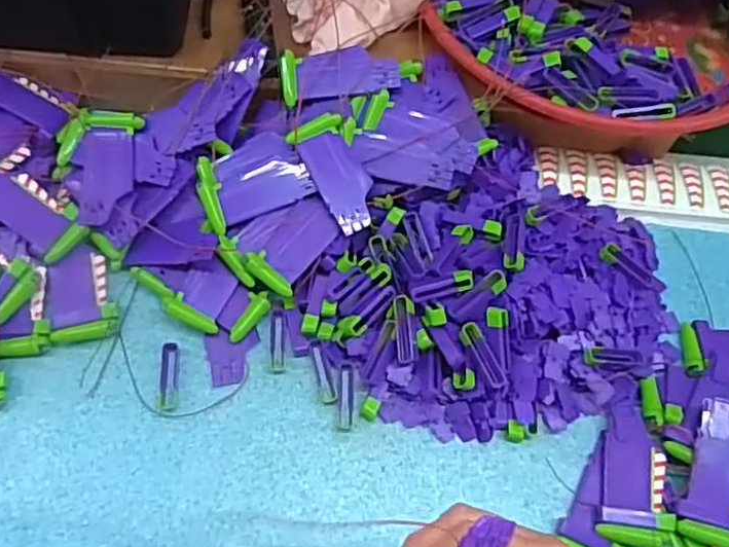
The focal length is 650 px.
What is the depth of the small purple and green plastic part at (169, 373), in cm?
45.3
